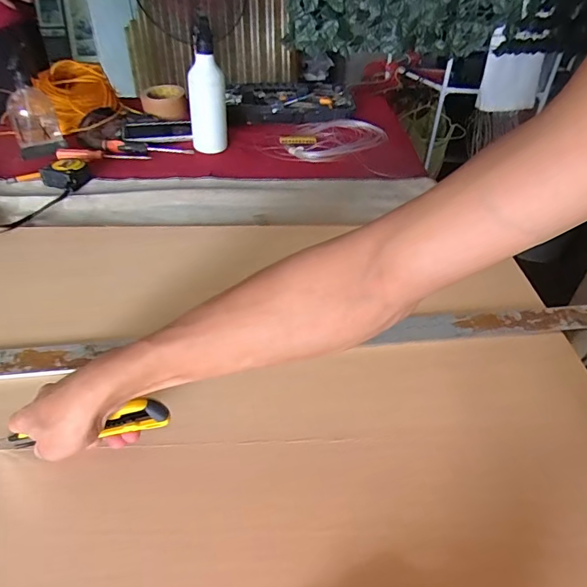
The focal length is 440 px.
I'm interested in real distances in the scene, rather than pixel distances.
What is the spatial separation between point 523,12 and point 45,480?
1769mm

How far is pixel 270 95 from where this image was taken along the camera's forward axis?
42.28 inches

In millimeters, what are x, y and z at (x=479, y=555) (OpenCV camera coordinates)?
(149, 210, 354)

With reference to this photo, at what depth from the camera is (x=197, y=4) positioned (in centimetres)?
183.5

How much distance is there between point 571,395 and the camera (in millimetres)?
473

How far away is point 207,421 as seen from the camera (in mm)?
433

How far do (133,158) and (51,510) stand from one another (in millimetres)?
702

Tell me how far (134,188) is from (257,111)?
0.421 metres

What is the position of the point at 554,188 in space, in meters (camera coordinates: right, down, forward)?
(0.127, -0.051, 0.215)

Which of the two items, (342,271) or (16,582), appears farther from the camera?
(16,582)

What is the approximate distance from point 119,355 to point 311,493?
20.3cm

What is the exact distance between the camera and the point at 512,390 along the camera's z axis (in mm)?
479

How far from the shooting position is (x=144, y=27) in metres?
2.066

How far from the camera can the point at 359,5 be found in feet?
4.756

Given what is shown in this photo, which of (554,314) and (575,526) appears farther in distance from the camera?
(554,314)

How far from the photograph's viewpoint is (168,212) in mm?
744

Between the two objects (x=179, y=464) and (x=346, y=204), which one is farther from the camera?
(x=346, y=204)

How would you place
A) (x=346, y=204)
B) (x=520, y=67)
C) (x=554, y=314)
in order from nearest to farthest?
(x=554, y=314) < (x=346, y=204) < (x=520, y=67)

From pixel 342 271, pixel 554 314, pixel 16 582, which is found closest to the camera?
pixel 342 271

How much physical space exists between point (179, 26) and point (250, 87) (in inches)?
38.69

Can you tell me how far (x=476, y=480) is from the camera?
1.319 ft

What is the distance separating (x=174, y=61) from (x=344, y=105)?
1765 mm

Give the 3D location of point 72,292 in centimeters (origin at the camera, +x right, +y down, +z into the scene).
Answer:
(-29.3, -0.1, 58.5)
